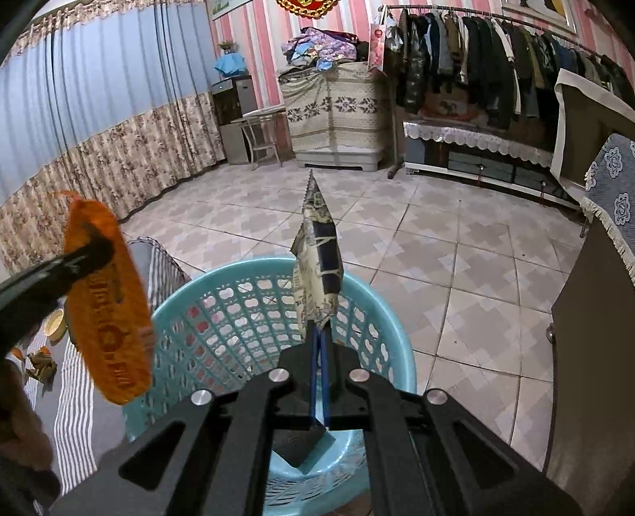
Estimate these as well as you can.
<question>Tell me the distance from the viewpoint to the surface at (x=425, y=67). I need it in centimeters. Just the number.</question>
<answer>107.6</answer>
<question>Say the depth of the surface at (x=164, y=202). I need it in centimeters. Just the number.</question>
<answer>207.8</answer>
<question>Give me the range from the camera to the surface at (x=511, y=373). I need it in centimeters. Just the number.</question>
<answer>52.2</answer>
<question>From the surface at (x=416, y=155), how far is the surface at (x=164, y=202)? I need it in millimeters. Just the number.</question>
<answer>2277</answer>
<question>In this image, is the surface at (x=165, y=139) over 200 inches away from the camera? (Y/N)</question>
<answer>N.</answer>
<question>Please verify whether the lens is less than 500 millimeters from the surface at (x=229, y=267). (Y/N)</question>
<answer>Y.</answer>
